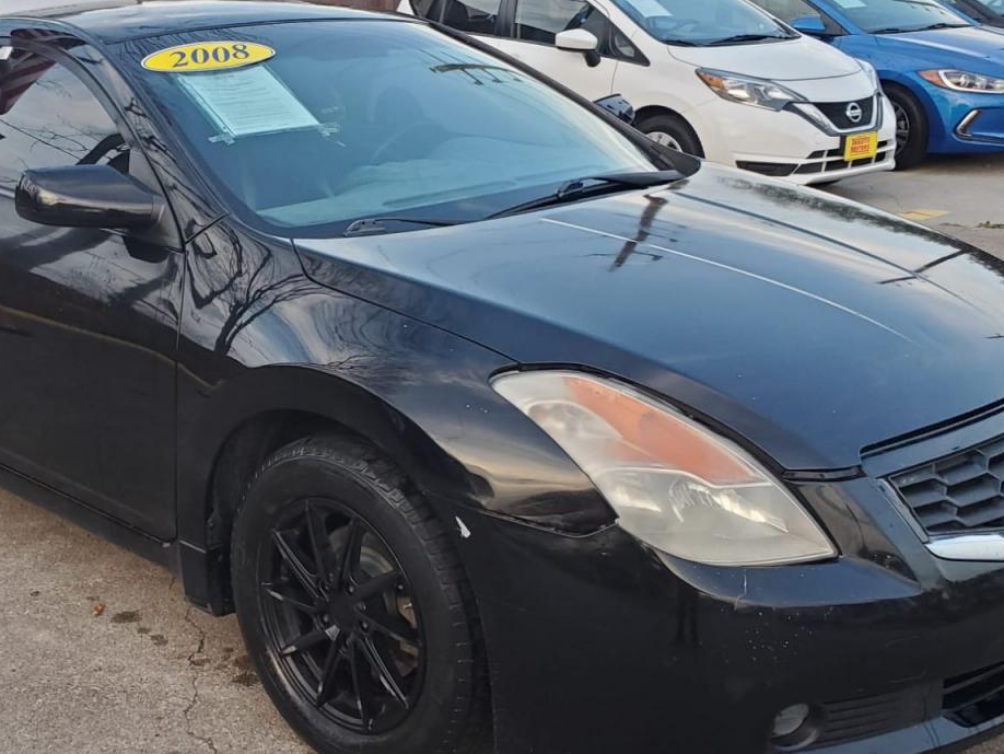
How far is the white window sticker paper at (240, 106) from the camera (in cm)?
358.8
